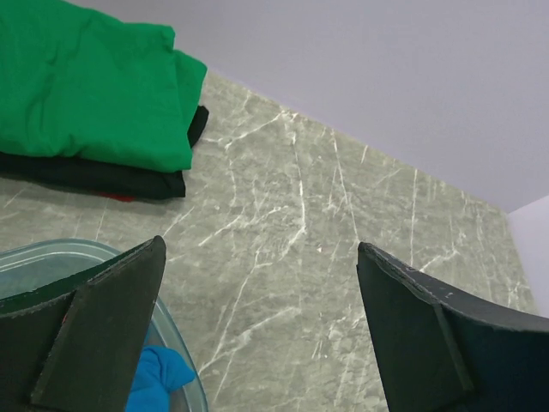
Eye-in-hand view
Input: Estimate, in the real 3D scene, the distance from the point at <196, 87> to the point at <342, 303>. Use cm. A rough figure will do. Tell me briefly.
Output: A string stretched from the point at <196, 87> to the point at <342, 303> would measure 38 cm.
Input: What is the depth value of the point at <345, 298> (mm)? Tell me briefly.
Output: The point at <345, 298> lies at roughly 519 mm from the camera.
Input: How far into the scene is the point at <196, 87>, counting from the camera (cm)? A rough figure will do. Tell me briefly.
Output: The z-distance from the camera to the point at <196, 87> is 46 cm.
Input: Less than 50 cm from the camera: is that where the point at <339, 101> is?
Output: No
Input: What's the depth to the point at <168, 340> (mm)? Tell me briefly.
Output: The depth of the point at <168, 340> is 307 mm.
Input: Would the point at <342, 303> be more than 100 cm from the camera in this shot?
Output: No
